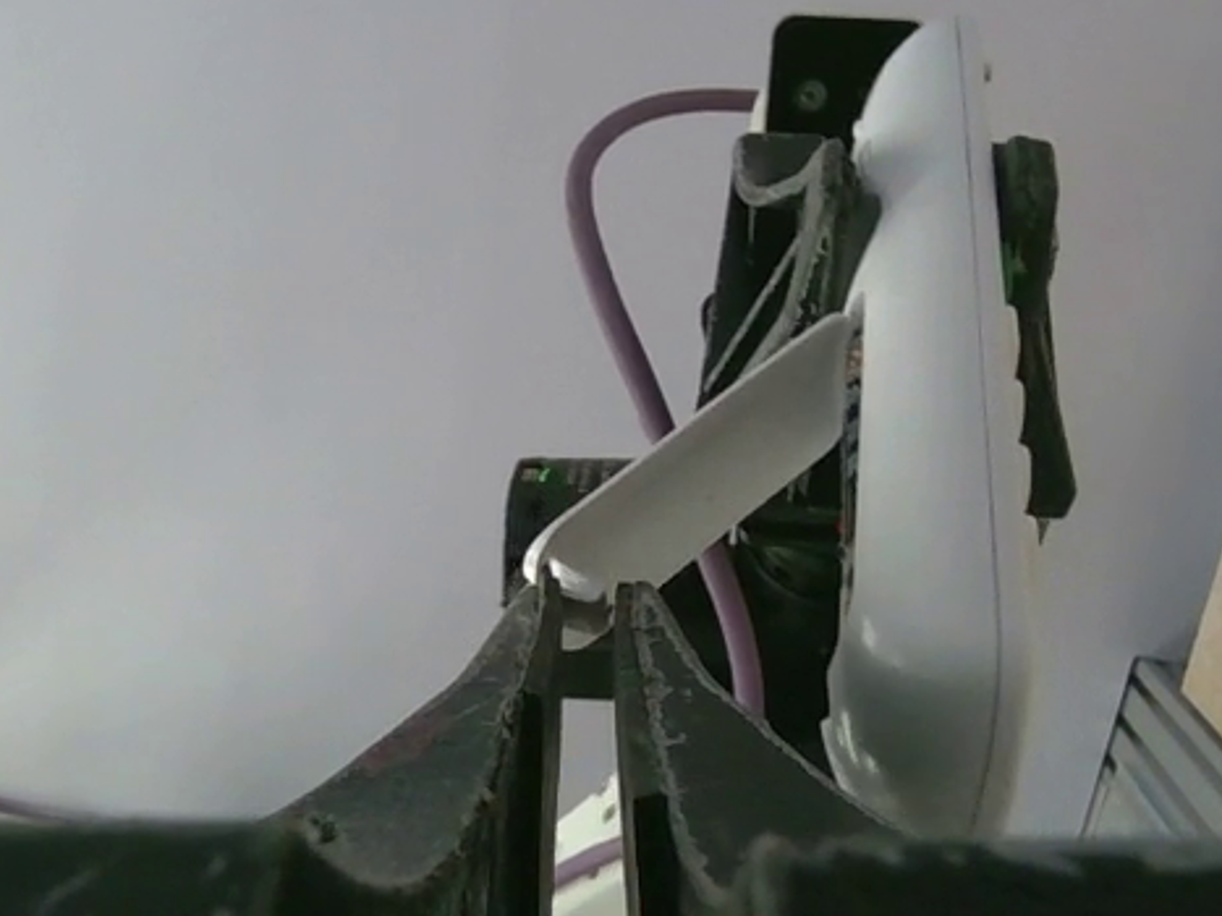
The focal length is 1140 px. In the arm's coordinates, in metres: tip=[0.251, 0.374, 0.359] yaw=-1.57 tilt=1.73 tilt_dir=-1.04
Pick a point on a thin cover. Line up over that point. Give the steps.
Thin cover: at (702, 464)
Going straight down, the gripper lands: right of the image
Error right in the image ≈ 0.029 m (measured parallel to the ground, though from here the point appears left of the landing spot)
Error up in the image ≈ 0.044 m
Image right, in the arm's axes = (cos(yaw), sin(yaw)) = (cos(-1.57), sin(-1.57)) = (0.001, -1.000)
Image up, in the arm's axes = (-sin(yaw), cos(yaw)) = (1.000, 0.001)
Move = error right × image right + error up × image up = 0.029 × (0.001, -1.000) + 0.044 × (1.000, 0.001) = (0.044, -0.029) m
Goal = tip + move = (0.251, 0.374) + (0.044, -0.029) = (0.295, 0.345) m
Distance to move = √(0.044² + (-0.029)²) = 0.053 m
Already lined up (within 0.02 m)? 0.053 ≥ 0.02, so no
